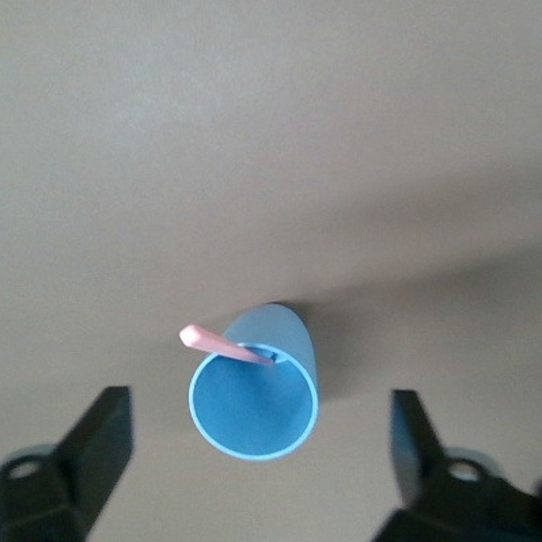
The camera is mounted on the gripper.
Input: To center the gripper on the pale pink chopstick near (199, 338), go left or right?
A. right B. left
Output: B.
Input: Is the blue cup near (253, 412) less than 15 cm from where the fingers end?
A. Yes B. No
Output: B.
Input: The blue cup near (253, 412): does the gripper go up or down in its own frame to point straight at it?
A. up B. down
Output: B.
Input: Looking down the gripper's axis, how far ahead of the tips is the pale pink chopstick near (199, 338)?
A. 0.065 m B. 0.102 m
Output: B.
